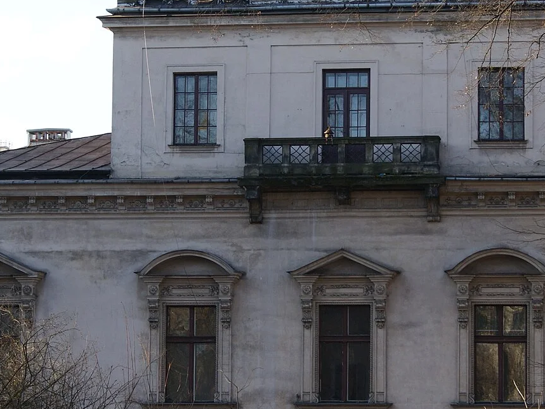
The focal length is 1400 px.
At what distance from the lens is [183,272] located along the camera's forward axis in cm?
3520

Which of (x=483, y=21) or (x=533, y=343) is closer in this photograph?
(x=483, y=21)

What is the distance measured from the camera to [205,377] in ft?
115

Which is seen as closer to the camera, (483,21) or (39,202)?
(483,21)

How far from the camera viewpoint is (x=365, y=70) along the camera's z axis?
35514mm

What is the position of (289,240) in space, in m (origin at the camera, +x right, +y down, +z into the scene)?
(0.43, 0.90, 35.02)

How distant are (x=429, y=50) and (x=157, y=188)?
7664mm

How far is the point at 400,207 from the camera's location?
114 ft

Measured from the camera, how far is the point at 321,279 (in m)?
34.8

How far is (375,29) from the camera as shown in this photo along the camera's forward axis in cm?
3531

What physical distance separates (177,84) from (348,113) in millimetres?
4513

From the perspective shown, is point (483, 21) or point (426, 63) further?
point (426, 63)

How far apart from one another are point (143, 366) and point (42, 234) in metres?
4.35

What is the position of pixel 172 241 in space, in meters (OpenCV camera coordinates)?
(-2.52, 0.93, 35.45)

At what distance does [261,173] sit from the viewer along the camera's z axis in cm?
3434

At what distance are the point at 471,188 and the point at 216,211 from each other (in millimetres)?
6425

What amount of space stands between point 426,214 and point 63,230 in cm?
927

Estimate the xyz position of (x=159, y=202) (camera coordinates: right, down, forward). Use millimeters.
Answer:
(-2855, -54, 35456)

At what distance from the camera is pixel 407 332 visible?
3438cm

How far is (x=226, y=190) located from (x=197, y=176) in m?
1.11

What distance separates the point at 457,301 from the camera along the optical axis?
3427 cm
